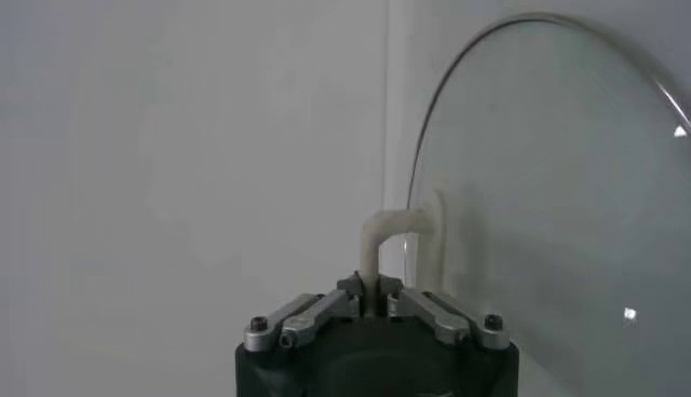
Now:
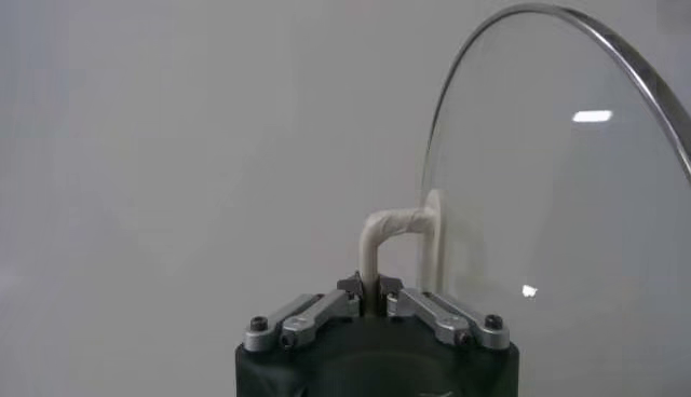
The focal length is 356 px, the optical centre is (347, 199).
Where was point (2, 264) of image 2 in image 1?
out of view
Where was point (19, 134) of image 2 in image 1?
out of view
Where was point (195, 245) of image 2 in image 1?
out of view
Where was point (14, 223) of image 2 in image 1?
out of view
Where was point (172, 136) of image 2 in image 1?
out of view
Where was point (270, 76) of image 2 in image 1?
out of view
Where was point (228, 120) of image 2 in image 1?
out of view
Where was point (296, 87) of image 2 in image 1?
out of view
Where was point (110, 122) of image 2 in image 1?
out of view
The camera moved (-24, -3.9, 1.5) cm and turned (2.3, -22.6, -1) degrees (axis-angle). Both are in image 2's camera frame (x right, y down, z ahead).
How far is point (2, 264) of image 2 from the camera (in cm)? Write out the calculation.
Same point in image 1: out of view, so can't triangulate
Depth ≈ 52.0 cm
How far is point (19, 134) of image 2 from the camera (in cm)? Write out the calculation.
Same point in image 1: out of view, so can't triangulate
Depth ≈ 50.7 cm
